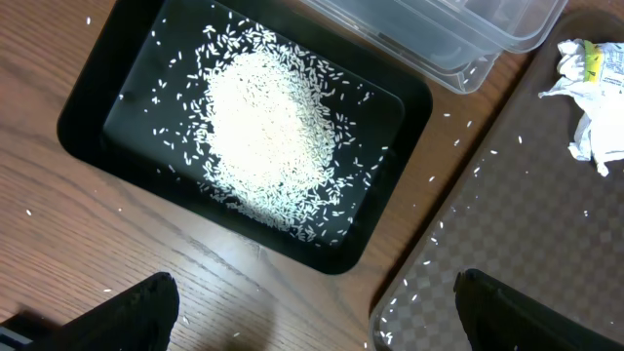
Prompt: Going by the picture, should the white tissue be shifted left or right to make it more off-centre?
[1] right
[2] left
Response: 1

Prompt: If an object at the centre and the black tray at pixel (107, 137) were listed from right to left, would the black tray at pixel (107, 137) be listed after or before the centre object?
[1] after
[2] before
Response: 1

